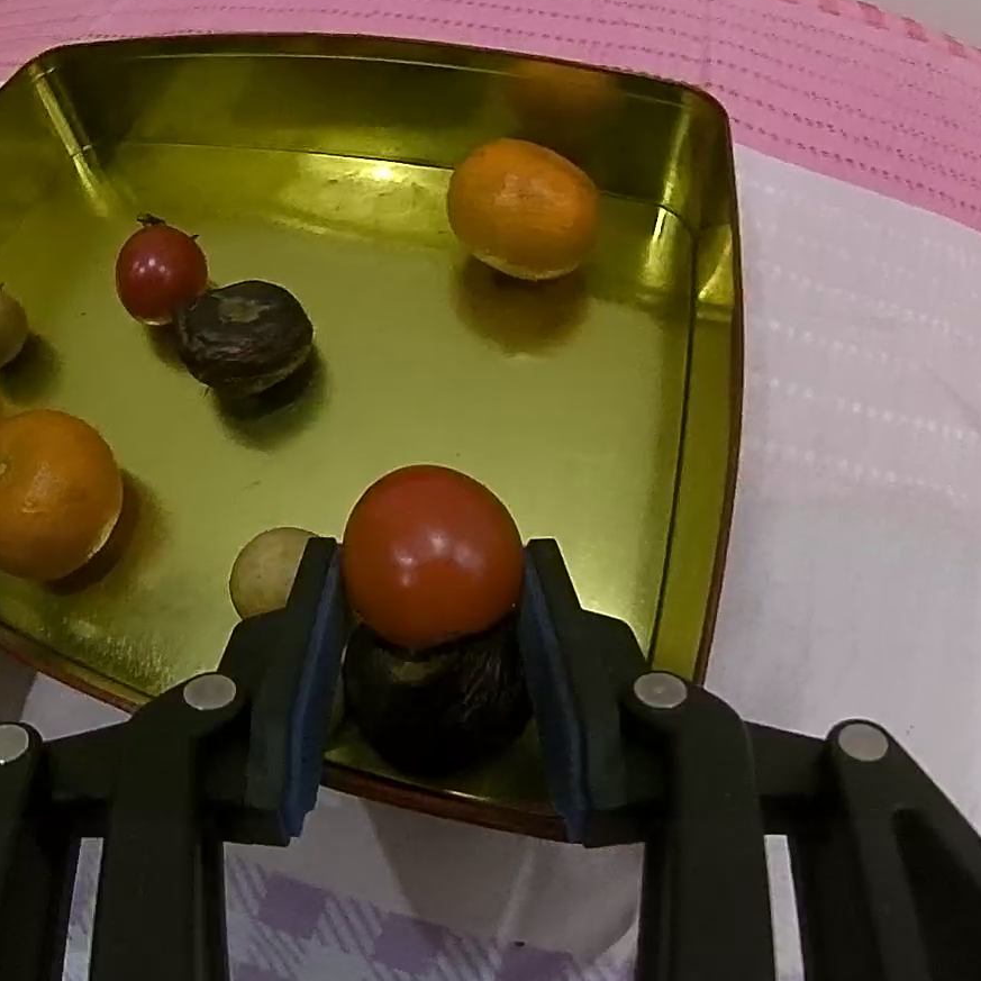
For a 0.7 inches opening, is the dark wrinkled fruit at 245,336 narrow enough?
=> Nope.
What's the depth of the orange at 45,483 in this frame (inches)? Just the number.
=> 5.5
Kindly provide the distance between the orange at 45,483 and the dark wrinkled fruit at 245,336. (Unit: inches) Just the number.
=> 2.4
